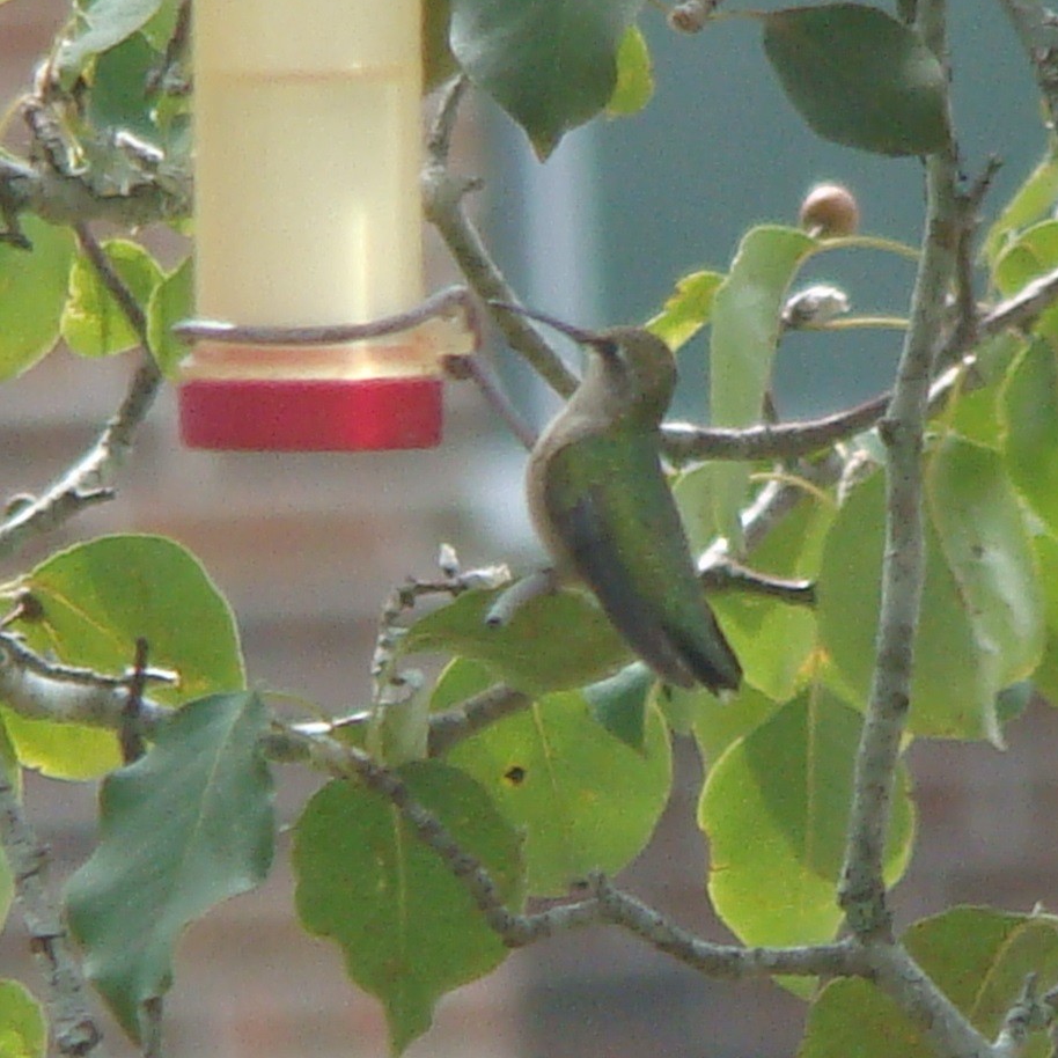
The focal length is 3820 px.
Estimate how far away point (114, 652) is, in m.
0.732
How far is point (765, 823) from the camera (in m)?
0.734
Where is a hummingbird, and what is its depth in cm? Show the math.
Position in the image: (624, 508)
Opposite edges: (570, 324), (674, 682)
Apparent size = √((674 - 570)² + (682 - 324)²) = 373 px
Real size ≈ 7.9 cm
Depth = focal length · real size / apparent size = 3820 · 7.9 / 373 = 80.9 cm
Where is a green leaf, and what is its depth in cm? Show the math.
Position in the image: (173, 847)
Opposite edges: (103, 994), (248, 692)
Apparent size = √((248 - 103)² + (994 - 692)²) = 335 px
Real size ≈ 5.6 cm
Depth = focal length · real size / apparent size = 3820 · 5.6 / 335 = 63.9 cm
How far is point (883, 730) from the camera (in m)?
0.640
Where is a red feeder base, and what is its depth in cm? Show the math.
Position in the image: (310, 414)
Opposite edges: (179, 414), (440, 414)
Apparent size = 440 - 179 = 261 px
Real size ≈ 4.7 cm
Depth = focal length · real size / apparent size = 3820 · 4.7 / 261 = 68.8 cm
